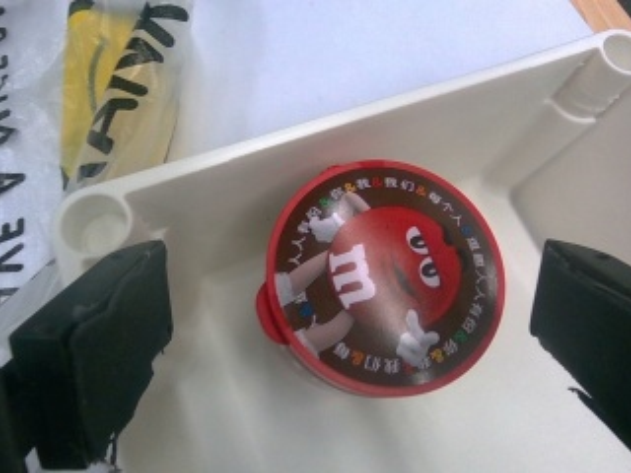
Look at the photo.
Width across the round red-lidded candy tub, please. 6.2 centimetres
